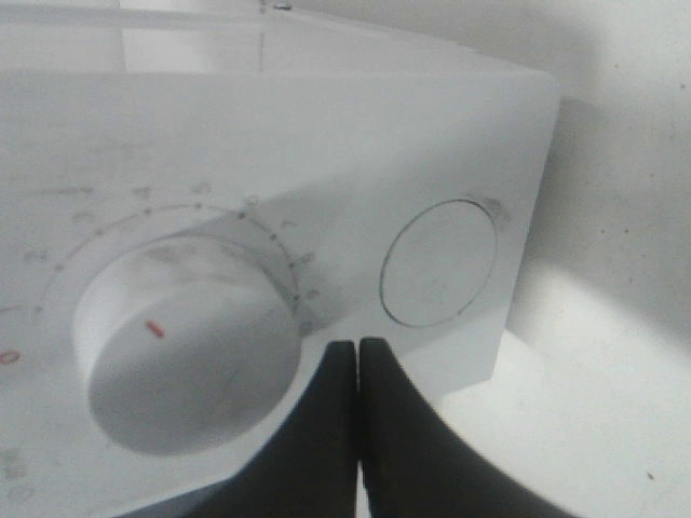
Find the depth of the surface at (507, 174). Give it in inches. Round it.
5 inches

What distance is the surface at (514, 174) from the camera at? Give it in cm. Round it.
13 centimeters

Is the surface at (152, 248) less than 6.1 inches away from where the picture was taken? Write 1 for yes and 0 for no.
1

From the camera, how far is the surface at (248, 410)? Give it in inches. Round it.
4 inches

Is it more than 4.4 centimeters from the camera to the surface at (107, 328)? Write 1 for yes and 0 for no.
1

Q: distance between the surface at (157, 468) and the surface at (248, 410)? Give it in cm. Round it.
3 centimeters

